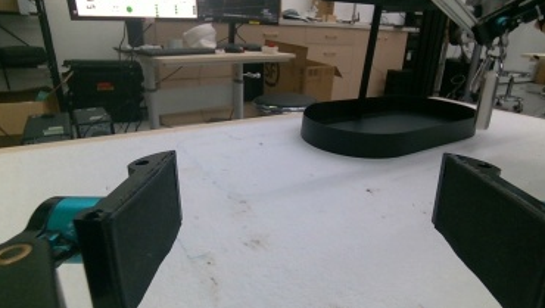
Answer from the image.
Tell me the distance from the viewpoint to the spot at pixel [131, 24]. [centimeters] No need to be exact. I'd estimate 160 centimeters.
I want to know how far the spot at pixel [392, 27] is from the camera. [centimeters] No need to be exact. 279 centimeters.
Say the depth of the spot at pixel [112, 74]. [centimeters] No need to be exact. 208 centimeters from the camera.
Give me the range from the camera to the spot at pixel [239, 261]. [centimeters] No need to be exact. Its depth is about 20 centimeters.
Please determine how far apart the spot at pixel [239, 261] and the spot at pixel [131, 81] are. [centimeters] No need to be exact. Just about 221 centimeters.
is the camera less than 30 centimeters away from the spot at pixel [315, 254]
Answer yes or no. Yes
